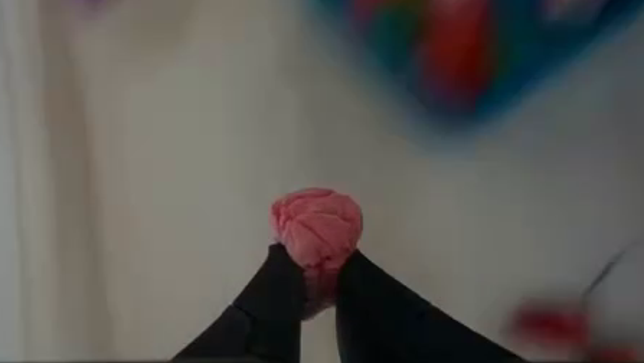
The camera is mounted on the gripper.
[INFO] the spot at (585, 102) distance to camera: 8.0 in.
[INFO] measured depth of the spot at (614, 290): 7.5 in.
[INFO] the spot at (589, 2) observed depth: 8.2 in.
[INFO] straight-line distance the spot at (585, 102) to the spot at (254, 271): 6.2 in.
